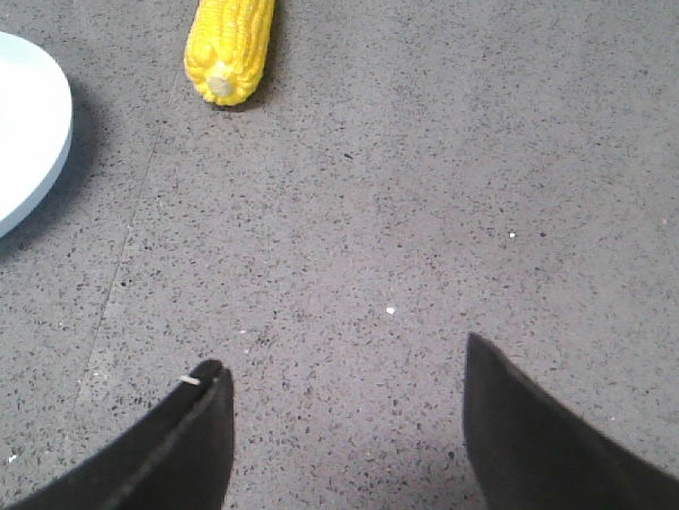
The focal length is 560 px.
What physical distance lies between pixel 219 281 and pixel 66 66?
0.218m

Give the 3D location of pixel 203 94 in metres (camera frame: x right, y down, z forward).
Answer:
(-0.087, -0.103, 0.358)

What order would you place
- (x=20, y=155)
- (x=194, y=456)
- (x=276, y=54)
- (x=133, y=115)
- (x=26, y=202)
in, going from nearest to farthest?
(x=194, y=456), (x=26, y=202), (x=20, y=155), (x=133, y=115), (x=276, y=54)

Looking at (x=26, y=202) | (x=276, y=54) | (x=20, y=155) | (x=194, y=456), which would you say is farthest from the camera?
(x=276, y=54)

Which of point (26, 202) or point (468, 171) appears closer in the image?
point (26, 202)

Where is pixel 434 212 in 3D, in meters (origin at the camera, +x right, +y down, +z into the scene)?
(0.056, -0.025, 0.328)

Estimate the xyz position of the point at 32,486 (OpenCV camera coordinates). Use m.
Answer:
(-0.132, 0.100, 0.245)

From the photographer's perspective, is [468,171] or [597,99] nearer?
[468,171]

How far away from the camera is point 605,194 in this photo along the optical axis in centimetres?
33.7

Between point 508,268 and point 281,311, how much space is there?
0.414ft

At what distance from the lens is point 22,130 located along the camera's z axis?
35.6cm

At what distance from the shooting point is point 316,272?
12.00 inches

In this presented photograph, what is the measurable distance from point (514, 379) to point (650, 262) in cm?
25.6

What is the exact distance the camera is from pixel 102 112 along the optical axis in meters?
0.370

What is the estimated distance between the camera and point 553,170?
347 mm

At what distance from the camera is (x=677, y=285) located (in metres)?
0.303

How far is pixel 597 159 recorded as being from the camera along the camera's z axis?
1.158ft

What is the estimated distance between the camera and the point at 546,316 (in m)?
0.292

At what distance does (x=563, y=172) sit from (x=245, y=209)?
0.645ft

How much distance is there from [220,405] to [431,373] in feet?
0.606

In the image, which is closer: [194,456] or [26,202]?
[194,456]

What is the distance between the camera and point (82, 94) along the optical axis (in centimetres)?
38.0

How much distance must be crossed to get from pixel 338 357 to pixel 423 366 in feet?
0.138
